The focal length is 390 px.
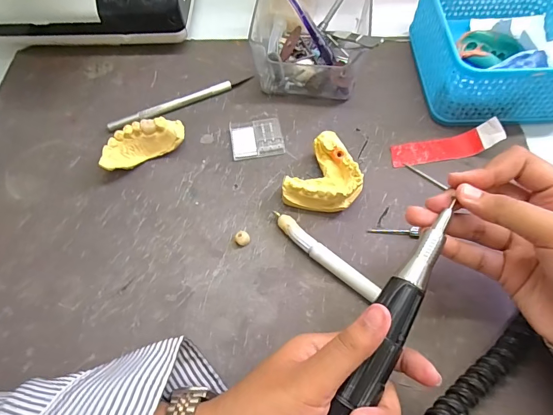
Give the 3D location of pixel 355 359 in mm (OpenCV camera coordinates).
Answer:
(39, 75, 192)

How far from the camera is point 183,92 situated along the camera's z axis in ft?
1.186

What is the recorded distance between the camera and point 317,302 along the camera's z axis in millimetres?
272

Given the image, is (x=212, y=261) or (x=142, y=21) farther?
(x=142, y=21)

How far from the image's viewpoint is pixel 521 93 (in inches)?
11.84

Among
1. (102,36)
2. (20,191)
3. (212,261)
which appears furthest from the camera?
(102,36)

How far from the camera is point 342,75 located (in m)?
0.332

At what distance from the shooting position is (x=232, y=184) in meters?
0.316

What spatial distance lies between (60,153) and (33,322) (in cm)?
14.2

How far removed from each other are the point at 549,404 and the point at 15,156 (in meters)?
0.441

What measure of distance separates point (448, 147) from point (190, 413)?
10.76 inches

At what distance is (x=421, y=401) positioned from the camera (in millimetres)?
243

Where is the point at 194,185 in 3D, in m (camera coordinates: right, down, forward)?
(-0.067, -0.018, 0.317)

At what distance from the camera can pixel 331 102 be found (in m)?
0.349

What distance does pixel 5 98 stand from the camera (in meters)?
0.364

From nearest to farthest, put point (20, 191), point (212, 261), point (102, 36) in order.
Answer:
point (212, 261) < point (20, 191) < point (102, 36)

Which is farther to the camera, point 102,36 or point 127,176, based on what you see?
point 102,36

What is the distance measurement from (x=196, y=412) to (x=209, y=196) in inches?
6.37

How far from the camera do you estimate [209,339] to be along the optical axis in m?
0.263

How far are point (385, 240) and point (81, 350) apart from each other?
227 millimetres

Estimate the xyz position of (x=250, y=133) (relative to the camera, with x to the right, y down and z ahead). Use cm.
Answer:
(-2.2, -6.4, 33.5)

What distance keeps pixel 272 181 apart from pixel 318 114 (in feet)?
0.262
